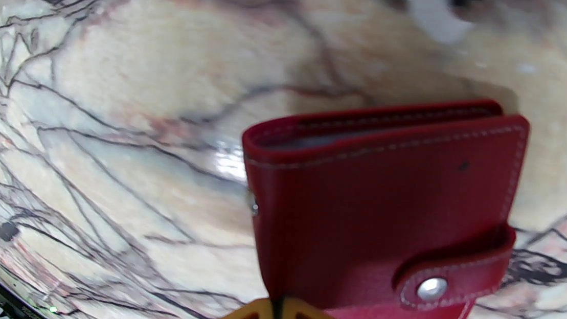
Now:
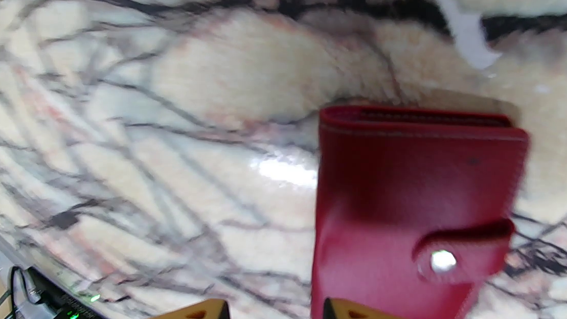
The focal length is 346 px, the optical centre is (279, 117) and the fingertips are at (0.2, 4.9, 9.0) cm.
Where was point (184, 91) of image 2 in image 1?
[88, 88]
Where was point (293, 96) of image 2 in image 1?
[203, 88]
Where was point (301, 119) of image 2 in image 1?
[215, 116]
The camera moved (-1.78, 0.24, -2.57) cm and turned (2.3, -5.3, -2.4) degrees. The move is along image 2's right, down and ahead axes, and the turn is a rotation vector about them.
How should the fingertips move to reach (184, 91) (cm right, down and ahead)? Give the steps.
Same point in image 1: (88, 88)
Lens distortion: too large to triangulate
Estimated depth ≈ 14.1 cm
Right of the camera = (x - centre x) · depth / focal length = (184 - 279) · 14.1 / 346 = -3.9 cm
Down from the camera = (y - centre y) · depth / focal length = (91 - 117) · 14.1 / 346 = -1.1 cm
Offset = (right, down, depth) - fingertips = (-3.9, -1.1, 14.1) - (0.2, 4.9, 9.0) = (-4.1, -6.0, 5.1) cm
Between the fingers? no
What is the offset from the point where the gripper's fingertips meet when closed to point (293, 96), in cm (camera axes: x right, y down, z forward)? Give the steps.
Same point in image 1: (203, 88)
Lens distortion: small
Without the rotation = (203, 88) rotated by (-2.3, 5.3, 2.4) degrees = (237, 100)
Shift in x = 237 - 293 = -56 px
Pixels from centre = 237 - 279 = -42 px
Depth = (focal length · move right - pixels from centre · move ahead) / shift = (346 · (-1.78) - (-42) · (-2.57)) / (-56) = (-615.88 - 107.94) / (-56) = -723.82 / (-56) = 12.9 cm
Right of the camera = (x - centre x) · depth / focal length = (293 - 279) · 12.9 / 346 = 0.5 cm
Down from the camera = (y - centre y) · depth / focal length = (96 - 117) · 12.9 / 346 = -0.8 cm
Offset = (right, down, depth) - fingertips = (0.5, -0.8, 12.9) - (0.2, 4.9, 9.0) = (0.3, -5.7, 3.9) cm
Between the fingers? no
